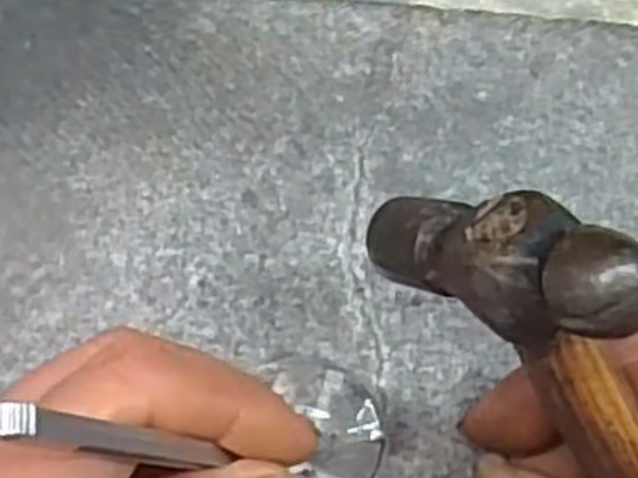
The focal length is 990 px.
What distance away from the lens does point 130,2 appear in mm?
251

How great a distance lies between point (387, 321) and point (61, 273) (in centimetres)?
8.2

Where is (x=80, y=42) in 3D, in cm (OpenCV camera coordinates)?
(-6.0, -5.0, 25.0)

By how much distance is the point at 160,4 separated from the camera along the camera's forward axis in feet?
0.827

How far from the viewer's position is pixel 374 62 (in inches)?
10.02

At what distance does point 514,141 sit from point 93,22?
0.112 metres

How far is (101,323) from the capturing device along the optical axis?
243mm

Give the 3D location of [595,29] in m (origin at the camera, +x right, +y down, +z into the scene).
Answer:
(0.073, -0.055, 0.260)

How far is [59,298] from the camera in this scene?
24.2 centimetres

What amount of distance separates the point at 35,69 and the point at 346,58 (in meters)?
0.079

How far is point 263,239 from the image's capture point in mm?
247

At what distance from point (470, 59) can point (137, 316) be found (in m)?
0.107

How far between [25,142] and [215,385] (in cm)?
9.8

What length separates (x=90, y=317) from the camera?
0.242m

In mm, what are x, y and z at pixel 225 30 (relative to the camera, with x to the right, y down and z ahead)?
(-24, -53, 253)

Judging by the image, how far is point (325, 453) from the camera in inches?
8.79

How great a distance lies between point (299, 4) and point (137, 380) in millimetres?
123

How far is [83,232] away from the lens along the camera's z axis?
0.799 ft
